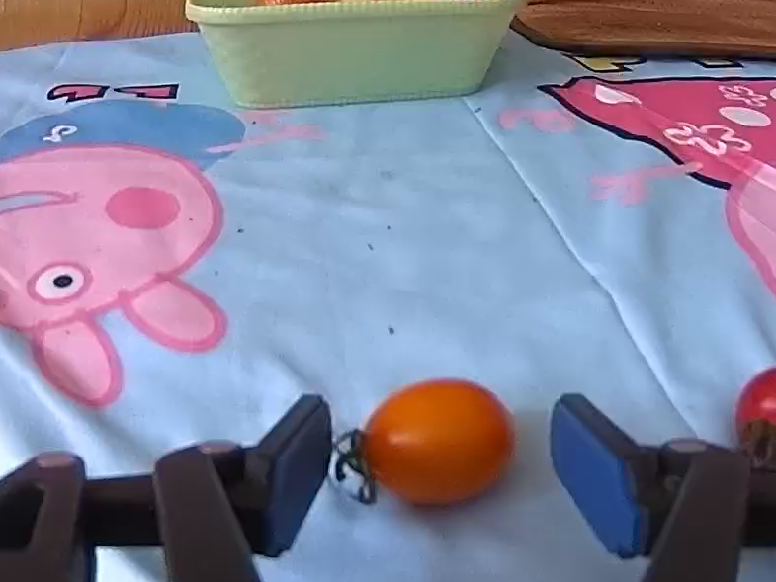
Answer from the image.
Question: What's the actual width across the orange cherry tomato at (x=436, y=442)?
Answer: 3.4cm

